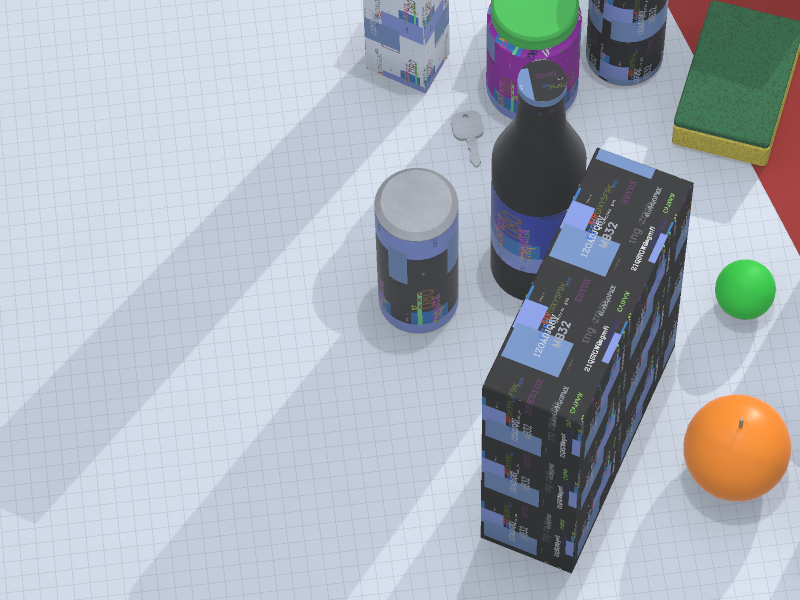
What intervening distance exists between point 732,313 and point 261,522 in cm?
33.7

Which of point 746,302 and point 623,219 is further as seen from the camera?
point 746,302

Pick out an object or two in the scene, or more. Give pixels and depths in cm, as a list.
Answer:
- sponge (737,83): 237.4 cm
- box (583,359): 206.9 cm

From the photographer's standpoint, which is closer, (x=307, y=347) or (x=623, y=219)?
(x=623, y=219)

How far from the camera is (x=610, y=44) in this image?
2.364 m

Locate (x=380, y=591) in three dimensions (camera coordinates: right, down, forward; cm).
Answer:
(-1.2, 18.5, 223.7)

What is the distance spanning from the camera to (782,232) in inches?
92.71

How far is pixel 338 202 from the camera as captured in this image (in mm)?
2371

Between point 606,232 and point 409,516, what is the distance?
26.3 cm

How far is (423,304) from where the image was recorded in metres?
2.283

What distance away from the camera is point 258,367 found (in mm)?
2314

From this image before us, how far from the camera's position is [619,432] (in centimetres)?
221.2

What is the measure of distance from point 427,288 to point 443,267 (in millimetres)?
22

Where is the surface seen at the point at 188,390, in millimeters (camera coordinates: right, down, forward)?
(-138, 59, 2306)

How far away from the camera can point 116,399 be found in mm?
2304

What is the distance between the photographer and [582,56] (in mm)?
2422

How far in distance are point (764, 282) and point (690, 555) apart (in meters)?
0.189
